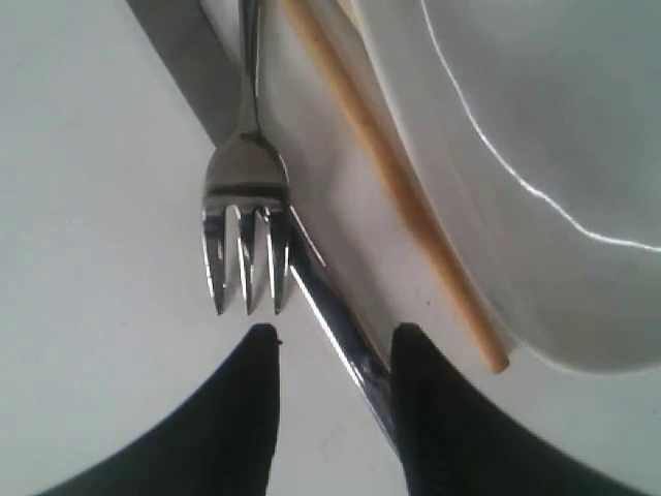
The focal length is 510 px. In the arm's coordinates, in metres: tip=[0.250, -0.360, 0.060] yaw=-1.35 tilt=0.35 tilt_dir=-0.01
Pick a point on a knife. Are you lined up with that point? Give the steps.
Knife: pixel (328, 295)
Going straight down, the gripper lands at: (325, 331)
Gap right in the picture ≈ 0.001 m
Gap up in the picture ≈ 0.011 m
Picture right, in the arm's axes = (cos(yaw), sin(yaw)) = (cos(-1.35), sin(-1.35)) = (0.219, -0.976)
Picture up, in the arm's axes = (-sin(yaw), cos(yaw)) = (0.976, 0.219)
Move = gap right × picture right + gap up × picture up = 0.001 × (0.219, -0.976) + 0.011 × (0.976, 0.219) = (0.011, 0.001) m
New position = tip + move = (0.250, -0.360) + (0.011, 0.001) = (0.261, -0.359) m
Length of the move = √(0.011² + 0.001²) = 0.011 m
Lined up (within 0.02 m)? 0.011 < 0.02, so yes
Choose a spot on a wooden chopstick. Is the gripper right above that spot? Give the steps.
Wooden chopstick: pixel (398, 181)
Going straight down, the gripper lands at: (325, 331)
Gap right in the picture ≈ 0.021 m
Gap up in the picture ≈ 0.043 m
Picture right, in the arm's axes = (cos(yaw), sin(yaw)) = (cos(-1.35), sin(-1.35)) = (0.219, -0.976)
Picture up, in the arm's axes = (-sin(yaw), cos(yaw)) = (0.976, 0.219)
Move = gap right × picture right + gap up × picture up = 0.021 × (0.219, -0.976) + 0.043 × (0.976, 0.219) = (0.047, -0.011) m
New position = tip + move = (0.250, -0.360) + (0.047, -0.011) = (0.297, -0.371) m
Length of the move = √(0.047² + (-0.011)²) = 0.048 m
Lined up (within 0.02 m)? 0.048 ≥ 0.02, so no
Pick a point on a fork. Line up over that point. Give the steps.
Fork: pixel (246, 197)
Going straight down, the gripper lands at: (325, 331)
Gap right in the picture ≈ -0.023 m
Gap up in the picture ≈ 0.039 m
Picture right, in the arm's axes = (cos(yaw), sin(yaw)) = (cos(-1.35), sin(-1.35)) = (0.219, -0.976)
Picture up, in the arm's axes = (-sin(yaw), cos(yaw)) = (0.976, 0.219)
Move = gap right × picture right + gap up × picture up = -0.023 × (0.219, -0.976) + 0.039 × (0.976, 0.219) = (0.033, 0.031) m
New position = tip + move = (0.250, -0.360) + (0.033, 0.031) = (0.283, -0.329) m
Length of the move = √(0.033² + 0.031²) = 0.045 m
Lined up already (within 0.02 m)? 0.045 ≥ 0.02, so no
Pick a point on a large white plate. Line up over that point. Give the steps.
Large white plate: pixel (537, 145)
Going straight down, the gripper lands at: (325, 331)
Gap right in the picture ≈ 0.064 m
Gap up in the picture ≈ 0.055 m
Picture right, in the arm's axes = (cos(yaw), sin(yaw)) = (cos(-1.35), sin(-1.35)) = (0.219, -0.976)
Picture up, in the arm's axes = (-sin(yaw), cos(yaw)) = (0.976, 0.219)
Move = gap right × picture right + gap up × picture up = 0.064 × (0.219, -0.976) + 0.055 × (0.976, 0.219) = (0.068, -0.050) m
New position = tip + move = (0.250, -0.360) + (0.068, -0.050) = (0.318, -0.410) m
Length of the move = √(0.068² + (-0.050)²) = 0.084 m
Lined up already (within 0.02 m)? 0.084 ≥ 0.02, so no
